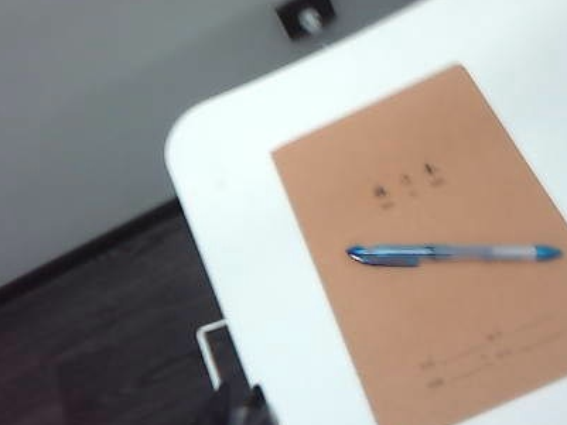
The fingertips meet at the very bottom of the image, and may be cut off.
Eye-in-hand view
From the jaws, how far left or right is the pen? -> Right by 11.7 centimetres.
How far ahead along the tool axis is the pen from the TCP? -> ~30.4 centimetres.
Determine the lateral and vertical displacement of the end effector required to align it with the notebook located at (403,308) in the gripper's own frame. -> Right by 8.0 centimetres; down by 23.9 centimetres.
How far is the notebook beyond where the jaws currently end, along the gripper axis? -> ~28.2 centimetres.
